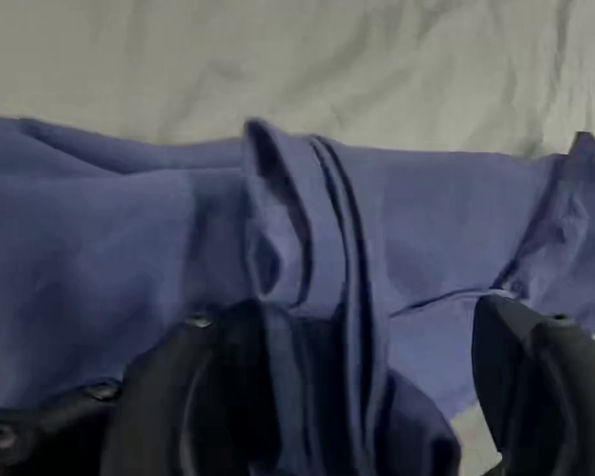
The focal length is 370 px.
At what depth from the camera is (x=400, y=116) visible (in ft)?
0.55

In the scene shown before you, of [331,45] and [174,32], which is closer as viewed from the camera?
[174,32]

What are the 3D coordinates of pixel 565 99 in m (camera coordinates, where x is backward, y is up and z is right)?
(-0.239, 0.107, 0.225)

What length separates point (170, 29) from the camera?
122 mm

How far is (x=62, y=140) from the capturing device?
109 millimetres

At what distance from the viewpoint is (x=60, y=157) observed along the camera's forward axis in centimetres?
10.9

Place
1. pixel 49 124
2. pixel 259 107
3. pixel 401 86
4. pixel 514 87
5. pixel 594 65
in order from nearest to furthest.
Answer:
pixel 49 124 < pixel 259 107 < pixel 401 86 < pixel 514 87 < pixel 594 65

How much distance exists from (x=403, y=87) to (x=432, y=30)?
48 mm

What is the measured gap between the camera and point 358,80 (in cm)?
15.7

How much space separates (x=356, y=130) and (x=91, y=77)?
110 mm

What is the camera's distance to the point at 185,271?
124mm

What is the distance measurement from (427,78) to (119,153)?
0.15 metres

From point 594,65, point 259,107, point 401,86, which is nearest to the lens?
point 259,107

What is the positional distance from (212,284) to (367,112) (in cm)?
10.0

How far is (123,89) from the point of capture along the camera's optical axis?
11.6 centimetres

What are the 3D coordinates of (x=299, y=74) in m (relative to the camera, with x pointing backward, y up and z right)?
(-0.145, 0.068, -0.001)

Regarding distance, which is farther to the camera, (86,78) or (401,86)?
(401,86)

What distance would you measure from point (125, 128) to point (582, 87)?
14.48 inches

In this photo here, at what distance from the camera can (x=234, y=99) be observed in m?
0.13

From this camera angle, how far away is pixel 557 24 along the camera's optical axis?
0.777ft

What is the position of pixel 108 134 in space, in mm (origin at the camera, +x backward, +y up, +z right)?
(-117, 31, -67)

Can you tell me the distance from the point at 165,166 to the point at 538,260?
0.616 ft

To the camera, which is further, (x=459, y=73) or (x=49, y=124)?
(x=459, y=73)
